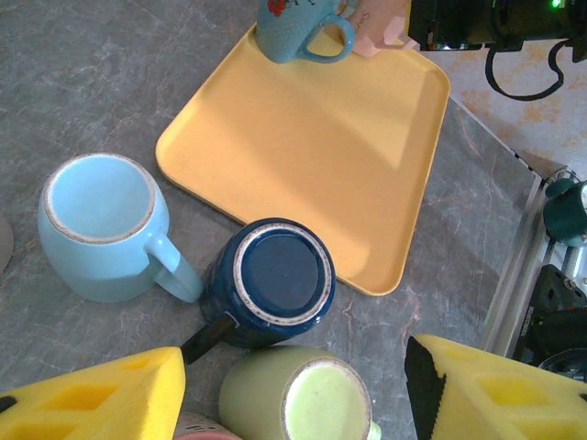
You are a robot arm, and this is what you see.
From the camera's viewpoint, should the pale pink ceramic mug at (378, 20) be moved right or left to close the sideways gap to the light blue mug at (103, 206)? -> left
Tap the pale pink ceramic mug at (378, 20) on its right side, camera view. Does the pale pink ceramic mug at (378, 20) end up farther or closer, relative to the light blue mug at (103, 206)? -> closer
